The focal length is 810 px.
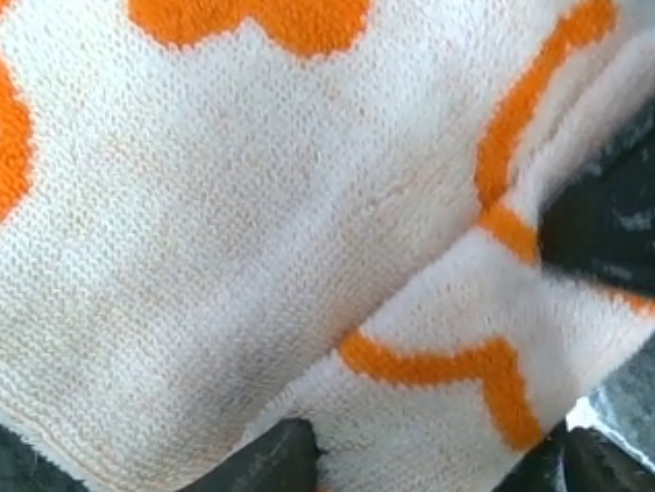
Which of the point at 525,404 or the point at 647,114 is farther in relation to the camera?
the point at 525,404

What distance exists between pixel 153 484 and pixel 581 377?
77 mm

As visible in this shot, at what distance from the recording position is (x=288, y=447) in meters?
0.131

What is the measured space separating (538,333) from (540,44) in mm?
48

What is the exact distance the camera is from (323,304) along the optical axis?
140mm

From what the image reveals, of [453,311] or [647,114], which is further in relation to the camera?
[453,311]

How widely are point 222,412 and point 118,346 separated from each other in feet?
0.067

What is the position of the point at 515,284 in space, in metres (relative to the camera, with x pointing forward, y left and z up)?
(0.136, -0.032, -0.006)

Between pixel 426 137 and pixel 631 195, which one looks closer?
pixel 631 195

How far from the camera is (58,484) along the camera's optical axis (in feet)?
0.526

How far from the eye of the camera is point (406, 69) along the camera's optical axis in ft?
0.447

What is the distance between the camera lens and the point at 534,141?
0.136 m

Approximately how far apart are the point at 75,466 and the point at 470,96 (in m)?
0.092

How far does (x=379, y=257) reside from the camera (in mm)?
139

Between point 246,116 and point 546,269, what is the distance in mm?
56

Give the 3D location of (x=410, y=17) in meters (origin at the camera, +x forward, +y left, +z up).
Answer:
(0.136, -0.014, 0.037)

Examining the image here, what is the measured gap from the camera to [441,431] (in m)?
0.138

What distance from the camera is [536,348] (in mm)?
137

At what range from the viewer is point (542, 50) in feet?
0.440

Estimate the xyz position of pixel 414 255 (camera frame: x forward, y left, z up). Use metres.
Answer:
(0.139, -0.015, -0.002)

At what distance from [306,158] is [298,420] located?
45 millimetres
